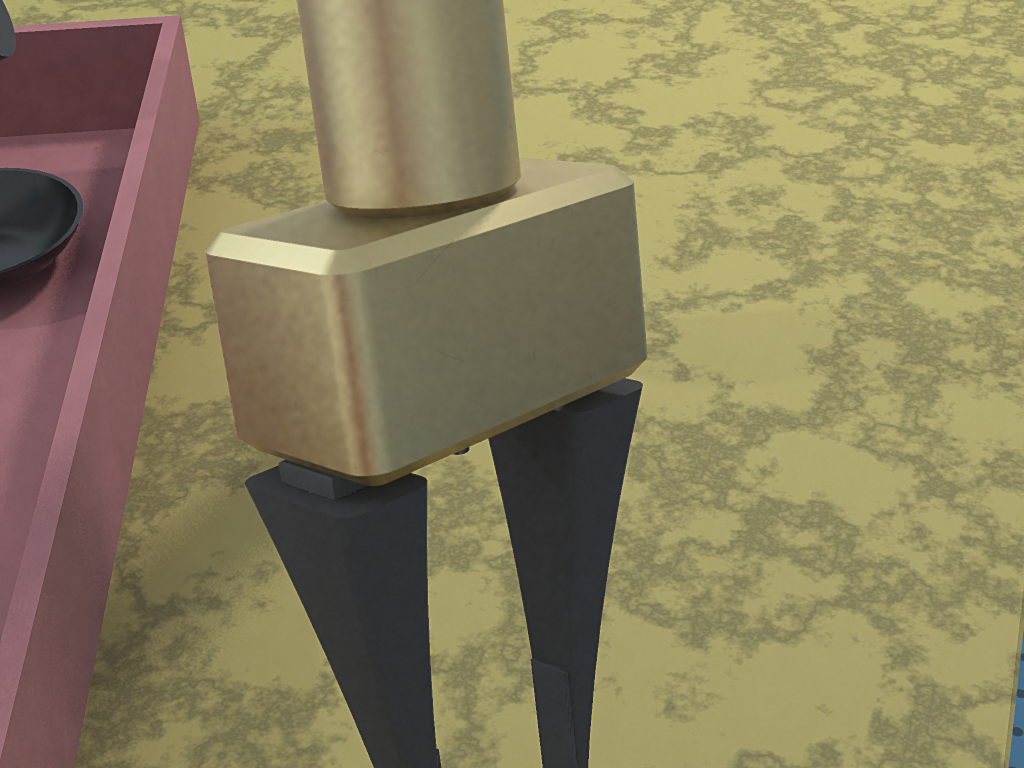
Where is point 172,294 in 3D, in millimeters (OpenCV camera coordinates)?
(-190, -50, 859)

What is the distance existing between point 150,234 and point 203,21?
0.374 m

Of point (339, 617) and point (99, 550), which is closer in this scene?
point (339, 617)

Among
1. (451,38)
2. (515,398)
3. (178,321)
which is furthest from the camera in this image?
(178,321)

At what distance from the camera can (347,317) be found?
33.4 centimetres

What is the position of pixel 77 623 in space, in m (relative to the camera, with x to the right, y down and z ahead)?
(-0.175, 0.097, 0.620)

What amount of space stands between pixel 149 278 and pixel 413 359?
503mm

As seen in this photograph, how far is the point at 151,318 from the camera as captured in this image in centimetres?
81.4

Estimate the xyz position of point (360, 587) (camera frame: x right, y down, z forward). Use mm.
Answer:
(-36, 48, 363)

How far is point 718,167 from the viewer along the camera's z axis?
948mm

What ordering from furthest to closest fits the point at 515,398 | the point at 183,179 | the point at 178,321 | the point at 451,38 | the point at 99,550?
1. the point at 183,179
2. the point at 178,321
3. the point at 99,550
4. the point at 515,398
5. the point at 451,38

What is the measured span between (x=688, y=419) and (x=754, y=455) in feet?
0.133

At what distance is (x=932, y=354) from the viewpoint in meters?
0.790

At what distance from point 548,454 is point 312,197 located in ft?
1.826

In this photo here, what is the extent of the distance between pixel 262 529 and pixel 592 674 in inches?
11.70

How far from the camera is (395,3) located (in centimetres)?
34.0

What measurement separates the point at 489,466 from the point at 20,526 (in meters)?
0.219

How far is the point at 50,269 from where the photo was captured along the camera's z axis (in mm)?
879

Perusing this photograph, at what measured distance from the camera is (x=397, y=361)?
13.50 inches

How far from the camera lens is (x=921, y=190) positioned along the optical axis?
91.8 cm

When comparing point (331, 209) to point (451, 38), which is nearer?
point (451, 38)

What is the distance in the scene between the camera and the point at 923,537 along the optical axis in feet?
2.243
